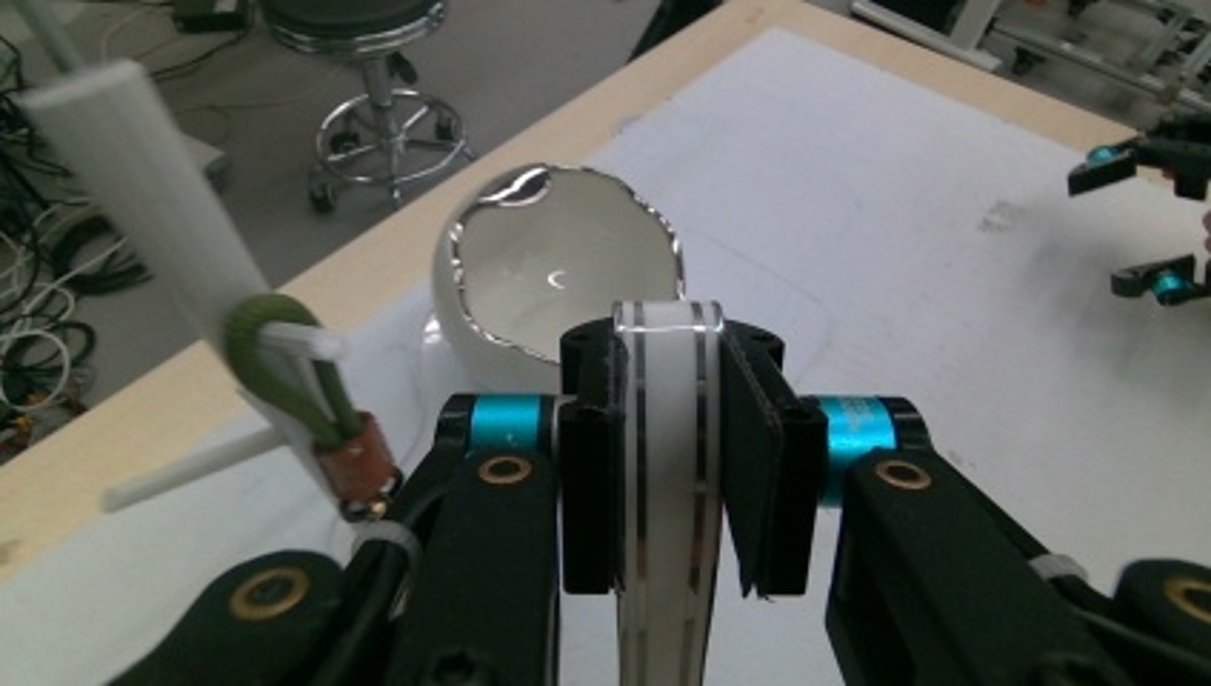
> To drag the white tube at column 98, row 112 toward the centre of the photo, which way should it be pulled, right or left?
right
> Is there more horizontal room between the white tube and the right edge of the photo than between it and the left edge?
yes
